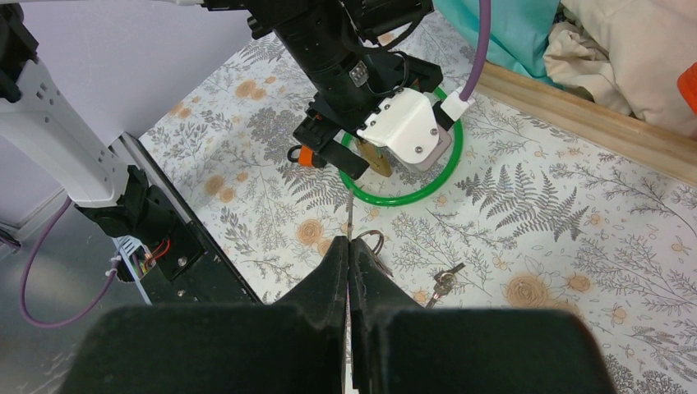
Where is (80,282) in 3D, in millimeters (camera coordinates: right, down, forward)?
(-465, 140, 601)

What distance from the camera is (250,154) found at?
2.036 feet

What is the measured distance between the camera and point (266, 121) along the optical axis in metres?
0.646

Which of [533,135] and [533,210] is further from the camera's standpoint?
[533,135]

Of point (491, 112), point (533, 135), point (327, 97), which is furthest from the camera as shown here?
point (491, 112)

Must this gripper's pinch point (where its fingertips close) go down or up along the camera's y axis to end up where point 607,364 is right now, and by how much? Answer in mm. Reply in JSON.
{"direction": "down", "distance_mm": 144}

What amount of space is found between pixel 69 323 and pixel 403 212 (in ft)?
1.845

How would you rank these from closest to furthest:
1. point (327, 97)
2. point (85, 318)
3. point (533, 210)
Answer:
point (327, 97)
point (533, 210)
point (85, 318)

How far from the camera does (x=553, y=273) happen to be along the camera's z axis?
0.399m

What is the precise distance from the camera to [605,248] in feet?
1.297

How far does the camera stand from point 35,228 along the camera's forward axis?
0.703 metres

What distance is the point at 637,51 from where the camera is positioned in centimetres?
38.0

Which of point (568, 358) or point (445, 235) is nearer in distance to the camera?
point (568, 358)

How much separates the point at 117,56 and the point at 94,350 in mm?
829

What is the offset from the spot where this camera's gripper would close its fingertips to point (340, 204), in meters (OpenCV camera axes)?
(-0.016, -0.013, 0.372)

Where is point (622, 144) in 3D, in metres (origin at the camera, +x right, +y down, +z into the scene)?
(0.326, -0.068, 0.423)

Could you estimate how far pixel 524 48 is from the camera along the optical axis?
0.478m

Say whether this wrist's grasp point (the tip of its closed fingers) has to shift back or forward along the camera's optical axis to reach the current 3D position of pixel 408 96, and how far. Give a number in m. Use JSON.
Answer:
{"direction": "forward", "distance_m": 0.155}

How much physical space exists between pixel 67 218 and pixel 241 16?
21.88 inches

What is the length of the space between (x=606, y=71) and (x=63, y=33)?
828 mm

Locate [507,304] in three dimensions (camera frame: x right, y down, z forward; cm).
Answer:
(17.6, 11.6, 39.9)

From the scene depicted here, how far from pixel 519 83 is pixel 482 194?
15.6cm

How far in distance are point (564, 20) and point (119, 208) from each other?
65.0 centimetres

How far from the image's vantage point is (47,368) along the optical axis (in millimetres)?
540

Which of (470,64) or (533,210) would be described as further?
(470,64)

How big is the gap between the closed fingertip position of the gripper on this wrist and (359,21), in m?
0.188

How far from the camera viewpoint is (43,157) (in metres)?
0.374
